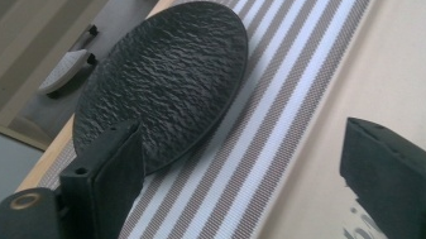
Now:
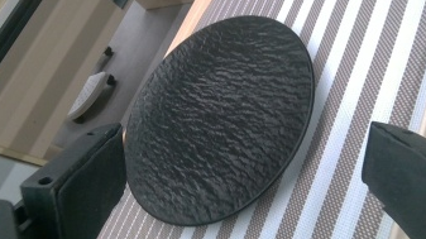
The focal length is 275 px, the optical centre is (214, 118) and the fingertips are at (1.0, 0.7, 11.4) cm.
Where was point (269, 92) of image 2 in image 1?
[211, 71]
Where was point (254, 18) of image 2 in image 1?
[211, 4]
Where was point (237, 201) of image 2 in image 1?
[162, 160]
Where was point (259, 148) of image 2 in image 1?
[192, 117]
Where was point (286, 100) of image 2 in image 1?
[222, 78]
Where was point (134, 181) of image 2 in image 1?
[79, 140]
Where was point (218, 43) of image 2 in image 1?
[178, 24]
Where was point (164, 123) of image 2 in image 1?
[118, 91]
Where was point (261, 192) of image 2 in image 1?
[183, 153]
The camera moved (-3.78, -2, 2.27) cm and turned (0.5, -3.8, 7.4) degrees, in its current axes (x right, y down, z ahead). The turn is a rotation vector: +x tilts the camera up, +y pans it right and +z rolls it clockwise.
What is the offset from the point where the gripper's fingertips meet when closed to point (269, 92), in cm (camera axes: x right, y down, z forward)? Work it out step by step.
In image 1: (211, 71)
Lens distortion: small
Without the rotation = (211, 71) rotated by (-0.5, 3.8, -7.4) degrees = (223, 73)
Parallax in x = 223 - 269 = -46 px
Pixels from centre = 223 - 214 = 9 px
Depth = (focal length * move right - pixels from centre * move ahead) / parallax = (275 * (-3.78) - 9 * 2.27) / (-46) = (-1039.5 - 20.43) / (-46) = -1059.93 / (-46) = 23.0 cm
Right of the camera = (x - centre x) * depth / focal length = (269 - 214) * 23.0 / 275 = 4.6 cm
Down from the camera = (y - centre y) * depth / focal length = (92 - 118) * 23.0 / 275 = -2.2 cm
From the fingertips = (right, down, depth) - fingertips = (4.6, -2.2, 23.0) - (1.0, 0.7, 11.4) = (3.6, -2.9, 11.6) cm
Between the fingers? no
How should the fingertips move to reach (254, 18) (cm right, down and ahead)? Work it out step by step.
In image 1: (211, 4)
Lens distortion: small
Without the rotation = (211, 4) rotated by (-0.5, 3.8, -7.4) degrees = (215, 7)
Parallax in x = 215 - 254 = -39 px
Pixels from centre = 215 - 214 = 1 px
Depth = (focal length * move right - pixels from centre * move ahead) / parallax = (275 * (-3.78) - 1 * 2.27) / (-39) = (-1039.5 - 2.27) / (-39) = -1041.77 / (-39) = 26.7 cm
Right of the camera = (x - centre x) * depth / focal length = (254 - 214) * 26.7 / 275 = 3.9 cm
Down from the camera = (y - centre y) * depth / focal length = (18 - 118) * 26.7 / 275 = -9.7 cm
From the fingertips = (right, down, depth) - fingertips = (3.9, -9.7, 26.7) - (1.0, 0.7, 11.4) = (2.9, -10.4, 15.3) cm
Between the fingers? no
